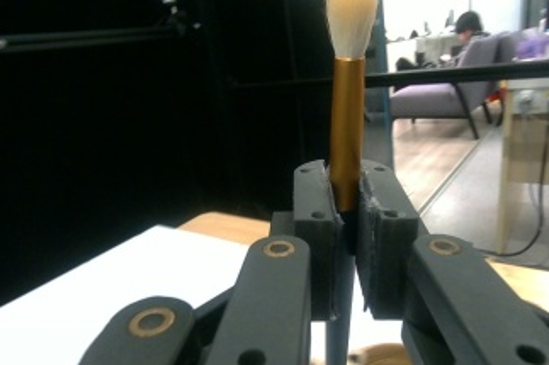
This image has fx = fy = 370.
| longest extent of the gold ferrule (centimetres) | 4.0 |
